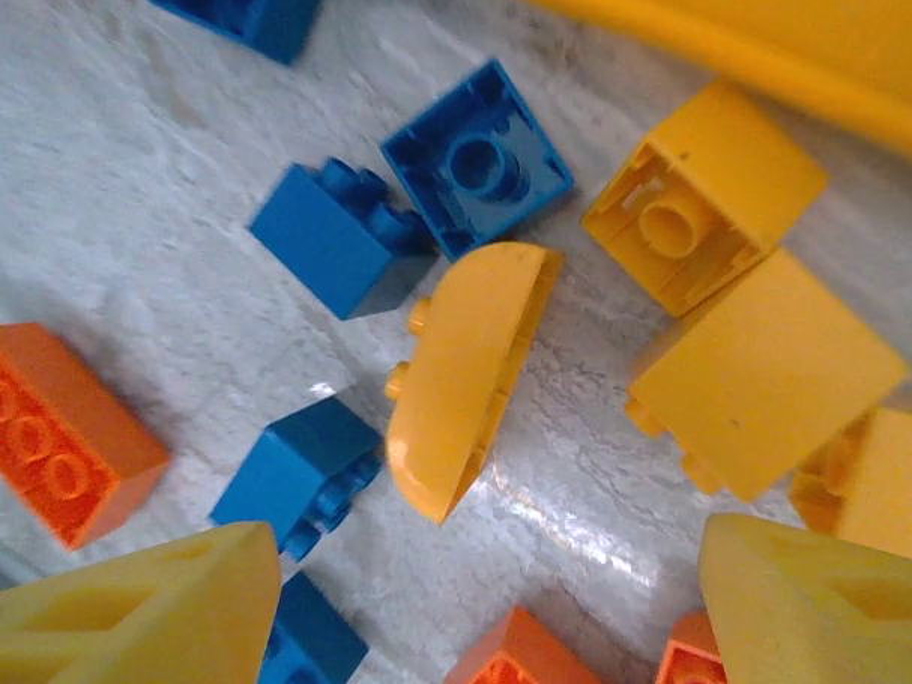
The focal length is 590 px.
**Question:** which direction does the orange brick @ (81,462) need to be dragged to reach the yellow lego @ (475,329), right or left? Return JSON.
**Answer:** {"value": "right"}

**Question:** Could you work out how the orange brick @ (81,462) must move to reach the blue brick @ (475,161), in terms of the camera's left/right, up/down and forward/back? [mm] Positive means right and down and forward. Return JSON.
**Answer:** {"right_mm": 113, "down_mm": -76, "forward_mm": -36}

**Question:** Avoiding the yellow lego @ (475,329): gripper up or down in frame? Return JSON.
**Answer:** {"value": "down"}

